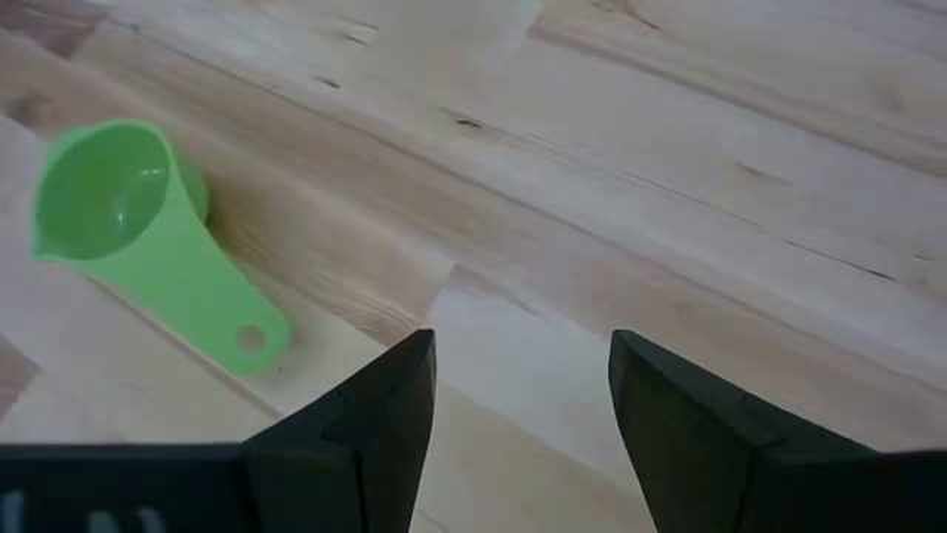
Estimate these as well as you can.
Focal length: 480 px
**Question:** Is the green cup less than 4.8in from the gripper's fingertips?
**Answer:** no

